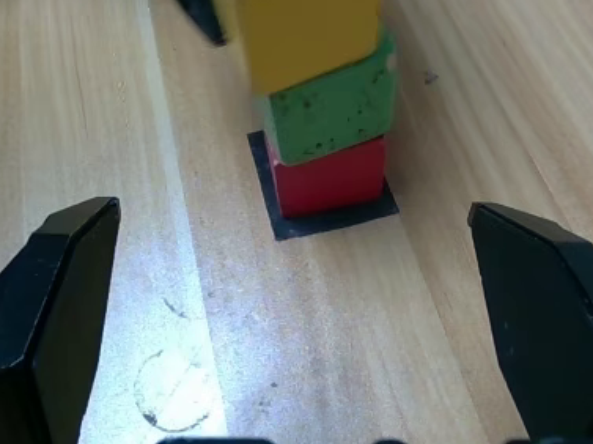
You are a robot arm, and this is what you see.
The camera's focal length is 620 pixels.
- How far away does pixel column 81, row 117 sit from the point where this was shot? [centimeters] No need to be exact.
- Approximately 28 cm.
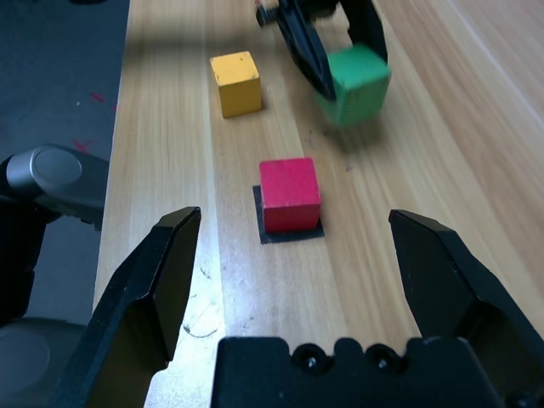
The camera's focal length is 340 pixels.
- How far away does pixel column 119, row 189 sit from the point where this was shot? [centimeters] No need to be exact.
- Approximately 28 cm.
